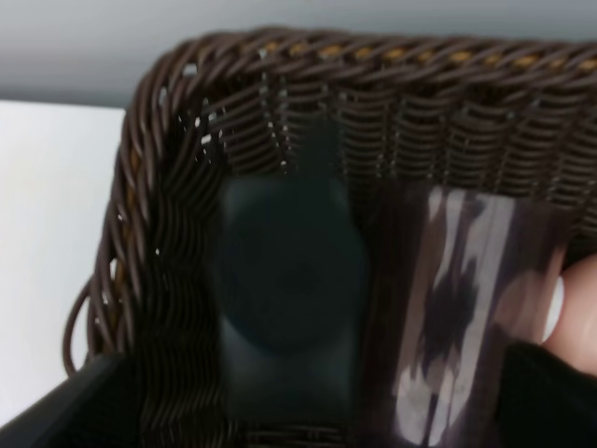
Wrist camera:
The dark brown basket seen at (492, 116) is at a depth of 22.2 cm.
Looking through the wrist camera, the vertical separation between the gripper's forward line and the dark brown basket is 2.9 cm up.
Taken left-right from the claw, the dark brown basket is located 7.1 cm right.
